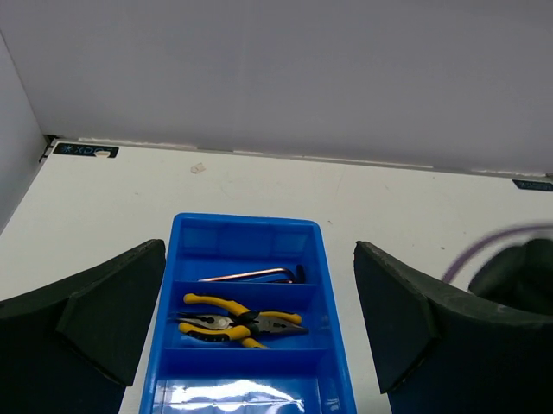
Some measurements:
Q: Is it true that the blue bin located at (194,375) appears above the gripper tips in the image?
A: No.
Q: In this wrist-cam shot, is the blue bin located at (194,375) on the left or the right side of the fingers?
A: Left.
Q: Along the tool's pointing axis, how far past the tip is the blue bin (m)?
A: ~0.016 metres.
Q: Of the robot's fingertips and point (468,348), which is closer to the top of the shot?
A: The robot's fingertips.
